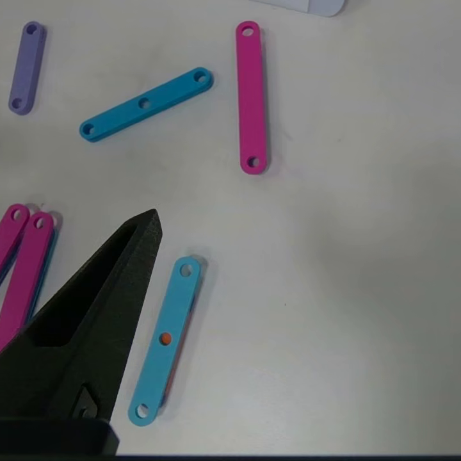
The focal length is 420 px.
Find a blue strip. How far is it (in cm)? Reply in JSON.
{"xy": [187, 85], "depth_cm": 33.6}
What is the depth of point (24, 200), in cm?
34.2
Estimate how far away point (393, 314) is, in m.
0.292
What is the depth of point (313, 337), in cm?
29.4
